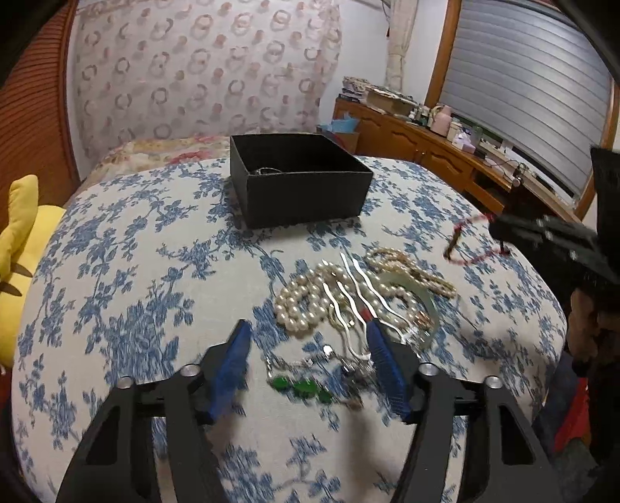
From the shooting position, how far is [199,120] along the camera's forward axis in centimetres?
156.2

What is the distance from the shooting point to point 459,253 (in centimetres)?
25.4

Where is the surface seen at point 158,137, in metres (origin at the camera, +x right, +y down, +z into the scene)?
(-1.254, -1.043, 1.482)

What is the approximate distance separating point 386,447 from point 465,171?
1441 millimetres

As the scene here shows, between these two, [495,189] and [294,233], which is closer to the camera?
[294,233]

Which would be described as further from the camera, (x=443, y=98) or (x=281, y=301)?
(x=443, y=98)

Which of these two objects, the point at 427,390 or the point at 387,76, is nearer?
the point at 427,390

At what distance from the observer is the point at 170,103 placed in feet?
4.371

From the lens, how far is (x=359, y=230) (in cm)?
24.6

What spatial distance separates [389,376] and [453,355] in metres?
0.114

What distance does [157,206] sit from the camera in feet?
0.738

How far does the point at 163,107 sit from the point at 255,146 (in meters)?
1.869

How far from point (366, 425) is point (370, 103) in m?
2.095

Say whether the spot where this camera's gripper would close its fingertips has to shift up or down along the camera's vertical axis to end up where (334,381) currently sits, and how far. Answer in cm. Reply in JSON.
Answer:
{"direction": "down", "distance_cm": 3.7}

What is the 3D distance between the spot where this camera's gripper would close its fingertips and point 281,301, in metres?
0.040

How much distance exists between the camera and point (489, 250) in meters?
0.280

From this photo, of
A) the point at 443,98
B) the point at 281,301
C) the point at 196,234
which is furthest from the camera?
the point at 443,98

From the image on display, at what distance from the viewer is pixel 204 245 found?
19.5 cm

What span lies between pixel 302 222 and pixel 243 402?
17.4cm

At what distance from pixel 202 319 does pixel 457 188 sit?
4.816ft

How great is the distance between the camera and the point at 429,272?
0.717 feet

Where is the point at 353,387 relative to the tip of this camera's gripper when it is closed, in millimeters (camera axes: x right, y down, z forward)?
(27, 42, 1)

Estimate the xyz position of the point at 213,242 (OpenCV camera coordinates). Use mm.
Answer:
(-85, -18, 199)

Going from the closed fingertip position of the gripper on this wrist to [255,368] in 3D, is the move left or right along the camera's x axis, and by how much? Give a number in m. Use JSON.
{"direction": "left", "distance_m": 0.032}

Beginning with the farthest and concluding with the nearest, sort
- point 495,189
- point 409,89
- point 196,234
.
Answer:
point 409,89
point 495,189
point 196,234

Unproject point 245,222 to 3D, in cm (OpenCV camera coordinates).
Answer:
(-6.3, -4.0, 22.5)

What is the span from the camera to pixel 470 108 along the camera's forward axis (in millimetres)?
1217
